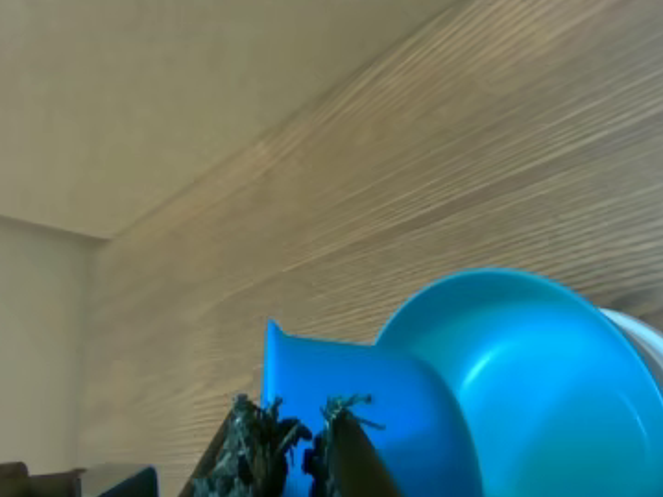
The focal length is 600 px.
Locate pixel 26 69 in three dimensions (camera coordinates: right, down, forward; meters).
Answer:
(-0.282, -0.166, 0.533)

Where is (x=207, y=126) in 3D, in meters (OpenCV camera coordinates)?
(-0.135, -0.133, 0.641)

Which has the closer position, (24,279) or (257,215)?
(257,215)

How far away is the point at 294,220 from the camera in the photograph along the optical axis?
0.58m

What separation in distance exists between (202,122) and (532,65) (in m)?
0.36

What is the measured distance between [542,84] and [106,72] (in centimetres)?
38.4

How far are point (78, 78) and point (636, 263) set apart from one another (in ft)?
1.61

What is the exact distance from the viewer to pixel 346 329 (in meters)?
0.50

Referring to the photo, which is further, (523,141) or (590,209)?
(523,141)

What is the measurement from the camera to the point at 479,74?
44.2 cm

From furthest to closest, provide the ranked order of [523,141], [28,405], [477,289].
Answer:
[28,405], [523,141], [477,289]

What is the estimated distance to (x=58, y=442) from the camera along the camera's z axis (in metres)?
0.90

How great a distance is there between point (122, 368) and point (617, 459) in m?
0.68

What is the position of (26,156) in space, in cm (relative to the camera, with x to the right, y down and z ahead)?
(-35.8, -10.9, 68.2)

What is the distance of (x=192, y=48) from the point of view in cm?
51.8

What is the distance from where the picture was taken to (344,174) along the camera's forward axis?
53.8cm

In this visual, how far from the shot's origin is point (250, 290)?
0.62m

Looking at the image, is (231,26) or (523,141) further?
(231,26)

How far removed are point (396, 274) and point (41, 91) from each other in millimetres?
390

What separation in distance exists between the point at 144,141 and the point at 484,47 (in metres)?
0.39

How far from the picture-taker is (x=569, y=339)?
299 millimetres

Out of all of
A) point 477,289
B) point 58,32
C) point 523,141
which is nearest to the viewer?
point 477,289

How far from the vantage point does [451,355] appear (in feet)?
1.11
